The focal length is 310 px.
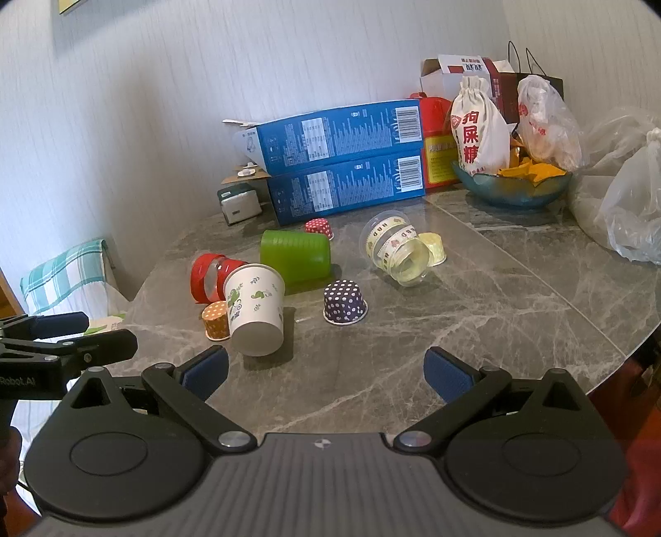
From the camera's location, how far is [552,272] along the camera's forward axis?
31.5cm

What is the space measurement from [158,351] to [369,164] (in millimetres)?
482

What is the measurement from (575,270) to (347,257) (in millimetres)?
326

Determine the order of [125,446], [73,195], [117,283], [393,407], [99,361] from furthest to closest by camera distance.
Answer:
1. [117,283]
2. [73,195]
3. [393,407]
4. [99,361]
5. [125,446]

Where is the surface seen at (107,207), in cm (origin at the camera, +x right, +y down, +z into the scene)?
(-65.7, -20.7, 72.9)

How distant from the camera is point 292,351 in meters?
0.305

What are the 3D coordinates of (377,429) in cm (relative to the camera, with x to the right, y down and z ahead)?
(3.8, 11.6, 21.3)

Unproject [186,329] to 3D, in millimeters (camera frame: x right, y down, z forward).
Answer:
(-187, 69, 372)

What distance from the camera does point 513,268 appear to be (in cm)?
34.1

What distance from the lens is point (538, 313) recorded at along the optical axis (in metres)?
0.268

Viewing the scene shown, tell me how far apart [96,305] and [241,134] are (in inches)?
25.69

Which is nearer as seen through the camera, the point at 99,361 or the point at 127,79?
the point at 99,361

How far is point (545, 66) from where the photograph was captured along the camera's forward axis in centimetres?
57.9

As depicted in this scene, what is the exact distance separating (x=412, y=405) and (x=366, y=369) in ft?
0.188

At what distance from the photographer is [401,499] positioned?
40 millimetres

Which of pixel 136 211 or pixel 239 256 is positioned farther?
pixel 136 211

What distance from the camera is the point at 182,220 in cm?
80.2

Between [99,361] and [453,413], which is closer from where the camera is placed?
[453,413]

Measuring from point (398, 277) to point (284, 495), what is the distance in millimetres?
324

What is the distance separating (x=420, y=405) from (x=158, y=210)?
836 mm

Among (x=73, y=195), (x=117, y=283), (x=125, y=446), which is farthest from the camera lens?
(x=117, y=283)

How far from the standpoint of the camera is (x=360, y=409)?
0.764ft

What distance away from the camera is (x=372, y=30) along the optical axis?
2.060 feet
